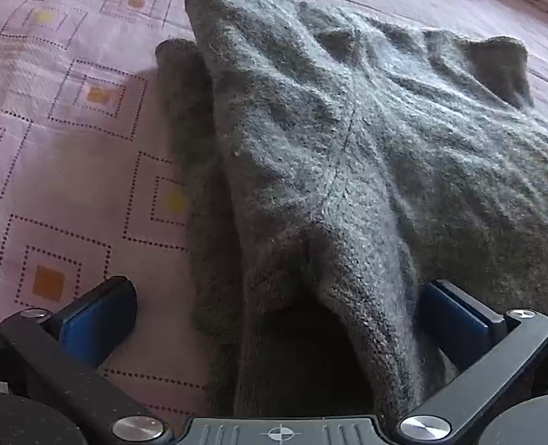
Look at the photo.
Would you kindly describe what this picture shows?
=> A robot gripper with two open fingers is positioned over a crumpled grey cloth lying on a pinkish sheet patterned with dotted squares.
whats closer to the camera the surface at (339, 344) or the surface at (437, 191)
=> The surface at (339, 344)
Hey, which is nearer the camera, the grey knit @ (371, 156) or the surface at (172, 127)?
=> The grey knit @ (371, 156)
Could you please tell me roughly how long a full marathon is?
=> A full marathon is about 42.2 kilometres long.
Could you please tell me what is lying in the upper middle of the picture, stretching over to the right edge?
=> It is a rumpled piece of soft fabric, possibly a garment.
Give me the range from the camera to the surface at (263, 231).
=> 12.3 centimeters
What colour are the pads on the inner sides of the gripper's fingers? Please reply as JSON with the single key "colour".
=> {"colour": "blue"}
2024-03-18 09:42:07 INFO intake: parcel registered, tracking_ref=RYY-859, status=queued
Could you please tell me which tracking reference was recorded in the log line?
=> The recorded tracking reference is RYY-859.
